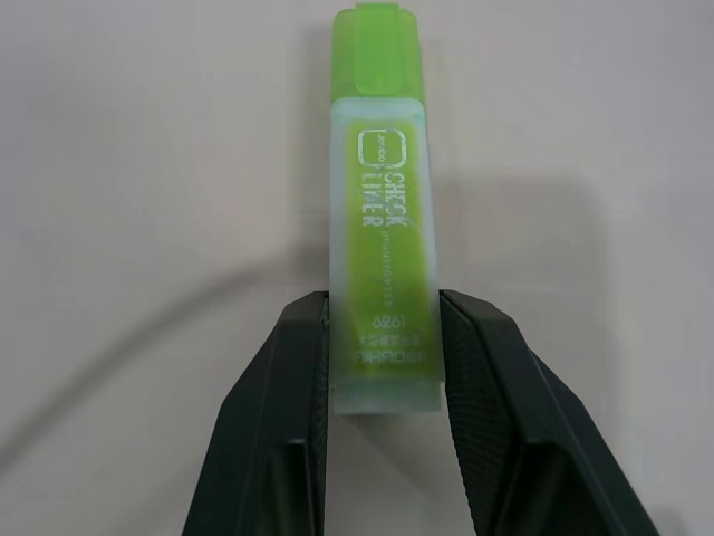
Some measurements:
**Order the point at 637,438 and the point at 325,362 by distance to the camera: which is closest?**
The point at 325,362

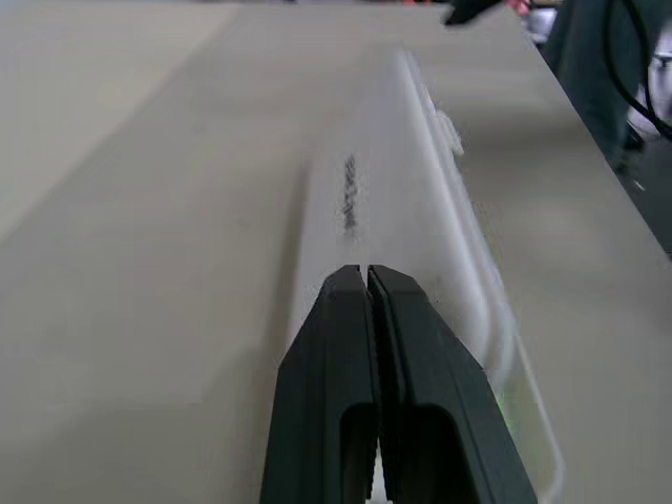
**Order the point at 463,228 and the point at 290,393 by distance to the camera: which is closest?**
The point at 290,393

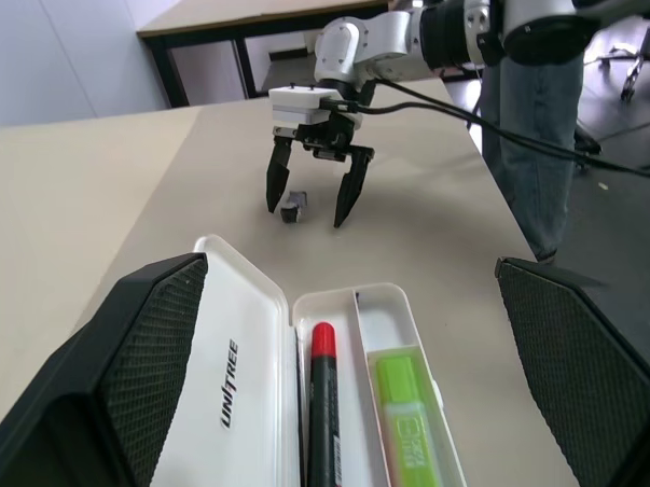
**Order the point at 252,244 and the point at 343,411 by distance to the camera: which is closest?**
The point at 343,411

